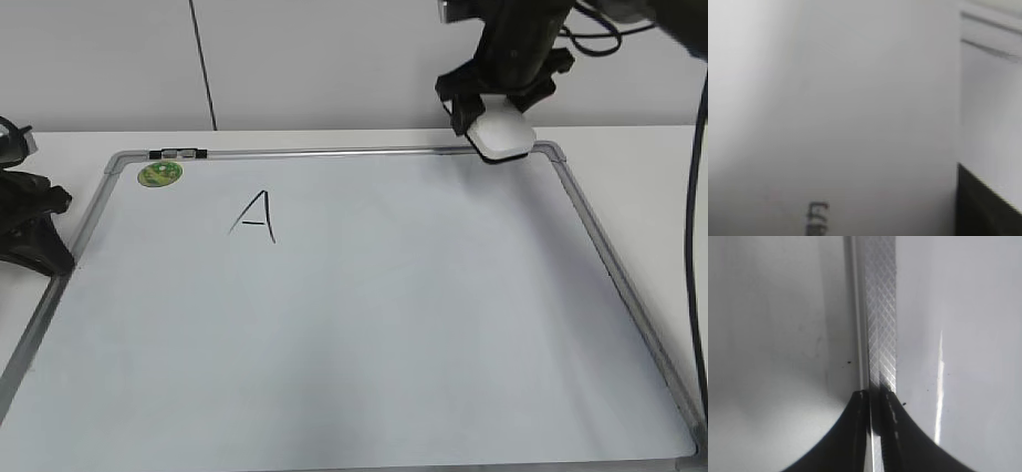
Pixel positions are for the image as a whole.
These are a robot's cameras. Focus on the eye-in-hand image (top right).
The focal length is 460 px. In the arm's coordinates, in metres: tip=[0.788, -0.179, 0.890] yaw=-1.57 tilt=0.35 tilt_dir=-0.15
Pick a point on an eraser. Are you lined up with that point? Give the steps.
Eraser: pixel (814, 138)
Where the gripper would land: (812, 188)
Gap right in the picture: about -0.002 m
Gap up in the picture: about 0.018 m
Picture right, in the arm's axes = (cos(yaw), sin(yaw)) = (cos(-1.57), sin(-1.57)) = (0.001, -1.000)
Picture up, in the arm's axes = (-sin(yaw), cos(yaw)) = (1.000, 0.001)
Move = gap right * picture right + gap up * picture up = -0.002 * (0.001, -1.000) + 0.018 * (1.000, 0.001) = (0.018, 0.002) m
Goal = tip + move = (0.788, -0.179) + (0.018, 0.002) = (0.806, -0.177) m
Distance to move = sqrt(0.018^2 + 0.002^2) = 0.018 m
Lined up (within 0.02 m)? 0.018 < 0.02, so yes
